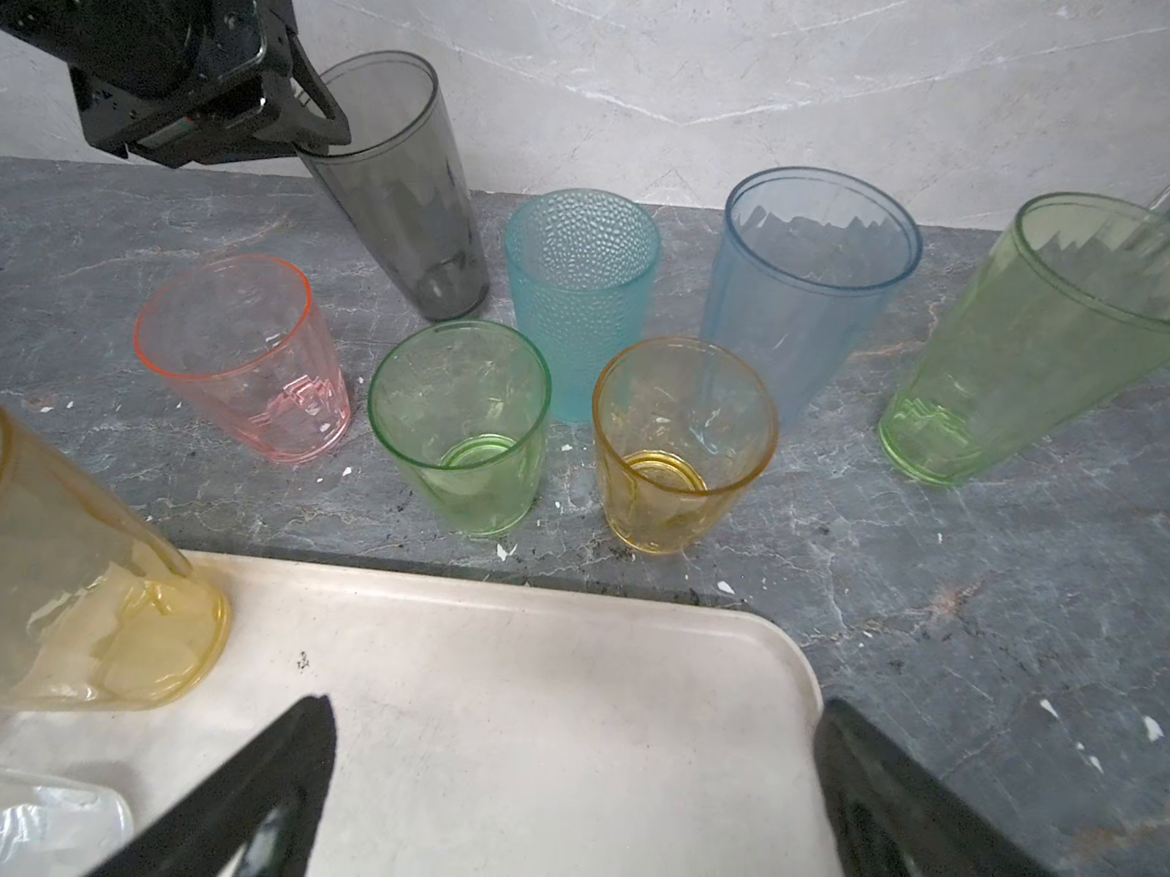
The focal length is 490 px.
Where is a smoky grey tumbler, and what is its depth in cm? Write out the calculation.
Location: (393, 177)
Endpoints: (337, 205), (462, 171)
Apparent span = sqrt((462 - 337)^2 + (205 - 171)^2) = 130 px
Physical span ≈ 7.3 cm
Distance from the camera = focal length * physical span / apparent span = 490 * 7.3 / 130 = 27.5 cm
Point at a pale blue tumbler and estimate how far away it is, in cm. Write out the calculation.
Location: (768, 308)
Endpoints: (724, 226), (864, 333)
Apparent span = sqrt((864 - 724)^2 + (333 - 226)^2) = 176 px
Physical span ≈ 7.4 cm
Distance from the camera = focal length * physical span / apparent span = 490 * 7.4 / 176 = 20.6 cm
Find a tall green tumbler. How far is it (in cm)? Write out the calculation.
Location: (1080, 312)
Endpoints: (992, 250), (1090, 408)
Apparent span = sqrt((1090 - 992)^2 + (408 - 250)^2) = 186 px
Physical span ≈ 8.1 cm
Distance from the camera = focal length * physical span / apparent span = 490 * 8.1 / 186 = 21.3 cm
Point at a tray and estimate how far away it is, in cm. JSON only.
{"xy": [563, 732], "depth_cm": 23.1}
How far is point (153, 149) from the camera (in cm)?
20.9
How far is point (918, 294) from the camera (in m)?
0.40
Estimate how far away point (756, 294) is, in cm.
21.2
